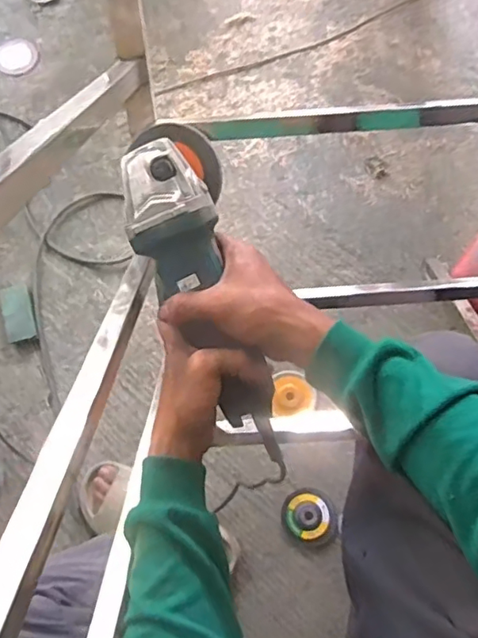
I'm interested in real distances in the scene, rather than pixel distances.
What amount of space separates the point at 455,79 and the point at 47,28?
3.260ft

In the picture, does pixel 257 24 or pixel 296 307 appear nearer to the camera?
pixel 296 307

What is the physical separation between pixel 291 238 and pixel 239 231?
11.0 centimetres

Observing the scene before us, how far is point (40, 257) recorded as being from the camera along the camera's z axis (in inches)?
46.31

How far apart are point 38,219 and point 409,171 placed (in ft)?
2.658

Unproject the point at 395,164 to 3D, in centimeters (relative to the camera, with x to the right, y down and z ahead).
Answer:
(34.2, -33.8, 125.2)

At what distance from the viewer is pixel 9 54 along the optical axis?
1.403 m

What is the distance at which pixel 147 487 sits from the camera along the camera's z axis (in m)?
0.440

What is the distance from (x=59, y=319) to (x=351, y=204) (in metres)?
0.656

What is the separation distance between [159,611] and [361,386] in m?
0.217

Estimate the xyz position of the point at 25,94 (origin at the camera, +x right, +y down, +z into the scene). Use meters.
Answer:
(-0.504, -0.529, 1.349)

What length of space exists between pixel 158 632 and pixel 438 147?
1.171 meters

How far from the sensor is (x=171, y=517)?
0.422m

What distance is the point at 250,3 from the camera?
1425mm

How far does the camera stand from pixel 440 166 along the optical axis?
1.249 meters

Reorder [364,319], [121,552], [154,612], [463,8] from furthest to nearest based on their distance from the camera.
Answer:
[463,8] > [364,319] > [121,552] > [154,612]

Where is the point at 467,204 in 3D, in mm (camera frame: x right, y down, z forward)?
(487, -244, 1216)

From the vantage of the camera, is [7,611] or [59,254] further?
[59,254]

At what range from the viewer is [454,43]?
134.8 cm

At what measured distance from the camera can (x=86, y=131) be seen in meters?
1.315

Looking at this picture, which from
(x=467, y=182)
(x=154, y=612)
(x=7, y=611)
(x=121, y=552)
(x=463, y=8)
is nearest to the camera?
(x=7, y=611)

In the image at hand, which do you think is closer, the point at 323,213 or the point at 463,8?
the point at 323,213

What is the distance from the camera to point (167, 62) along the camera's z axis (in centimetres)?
135.1
